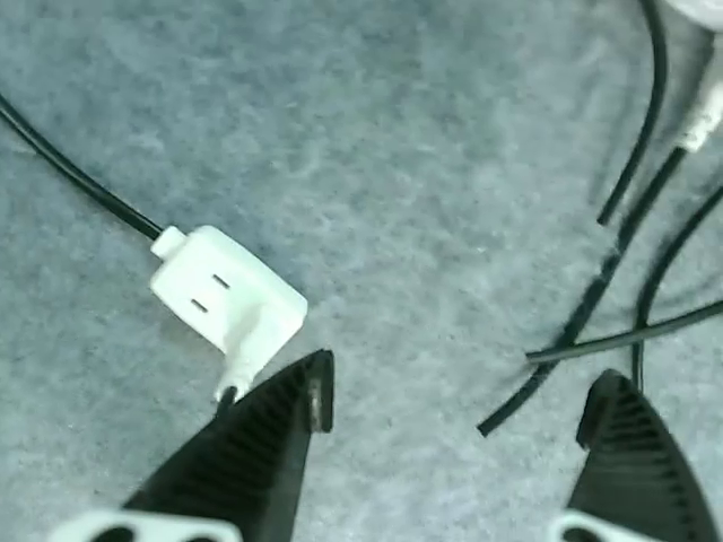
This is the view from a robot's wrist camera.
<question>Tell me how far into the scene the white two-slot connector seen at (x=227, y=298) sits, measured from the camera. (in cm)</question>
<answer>17.4</answer>
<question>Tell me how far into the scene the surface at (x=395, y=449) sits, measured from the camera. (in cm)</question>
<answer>21.4</answer>
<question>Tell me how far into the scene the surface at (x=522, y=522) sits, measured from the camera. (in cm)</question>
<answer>22.8</answer>
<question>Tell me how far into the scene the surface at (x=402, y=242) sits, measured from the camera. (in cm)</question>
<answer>18.7</answer>
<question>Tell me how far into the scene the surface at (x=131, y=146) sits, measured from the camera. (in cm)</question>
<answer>17.4</answer>
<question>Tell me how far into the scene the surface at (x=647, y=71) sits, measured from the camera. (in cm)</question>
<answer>17.4</answer>
